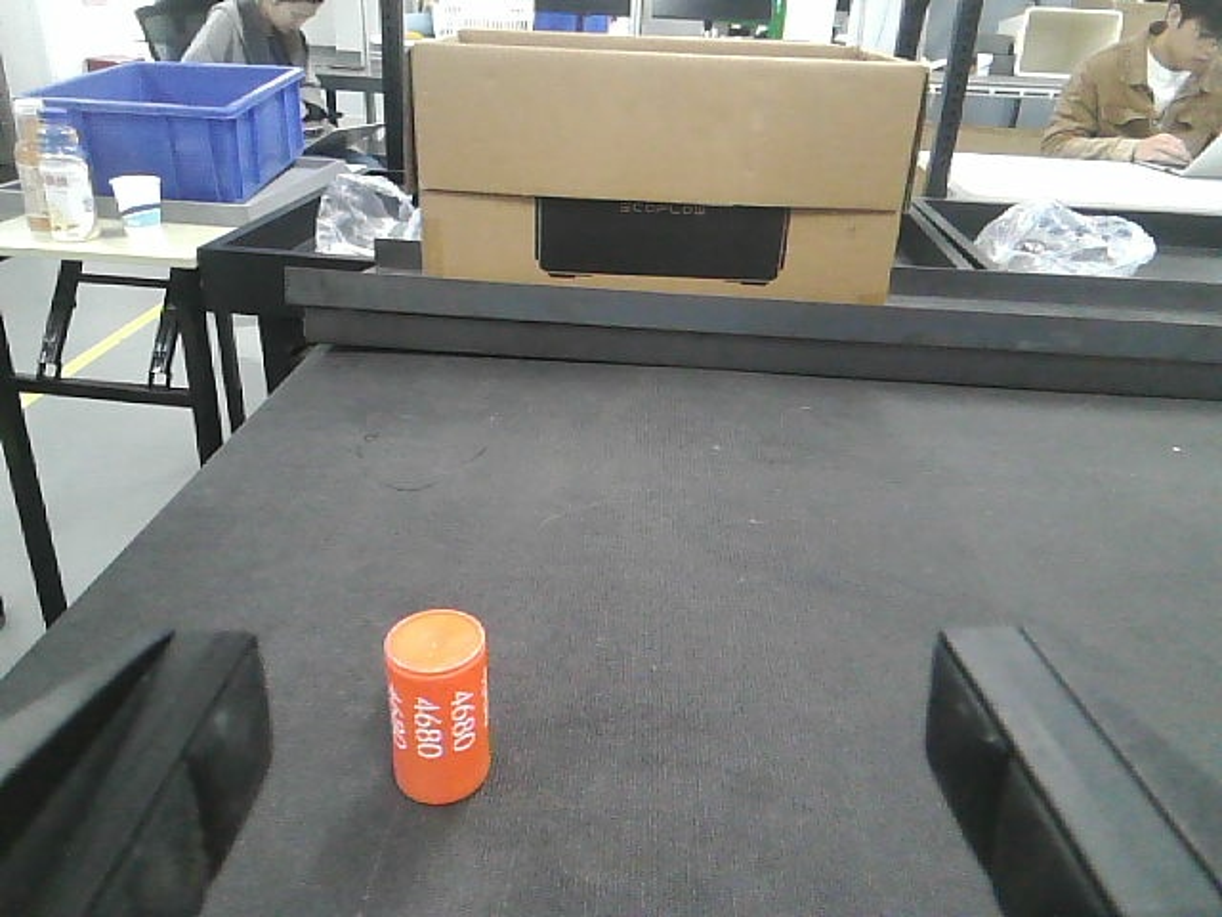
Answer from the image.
What's the biggest dimension of the orange round-capped container in cm? Use a full sentence. The longest visible dimension of the orange round-capped container is 8.9cm.
How far back from the lens is the cardboard box at x=715, y=167 in cm? Use a full sentence. The camera is separated from the cardboard box at x=715, y=167 by 89.1cm.
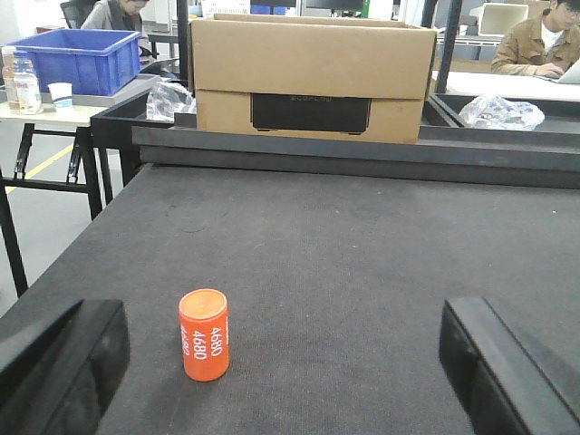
How far back from the lens is the orange round-capped container in cm? Use a full sentence. The camera is separated from the orange round-capped container by 43.5cm.
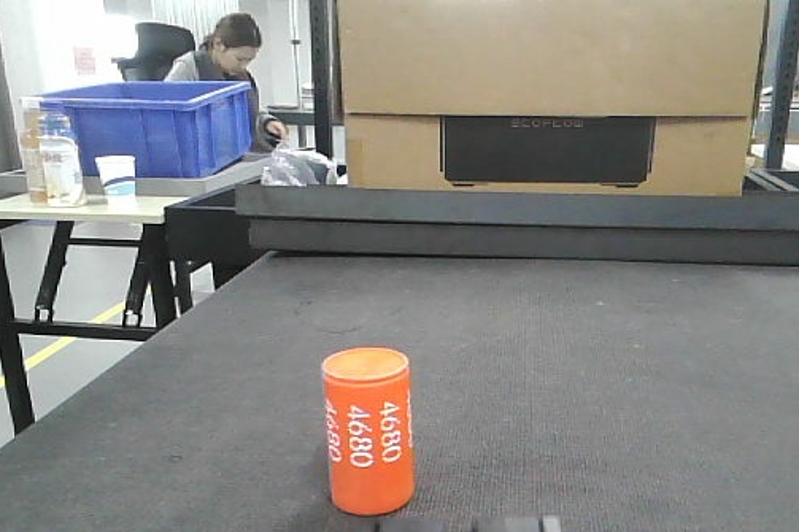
How far back from the lens is the orange-capped cylinder in cm? Use a full sentence. The camera is separated from the orange-capped cylinder by 40.0cm.
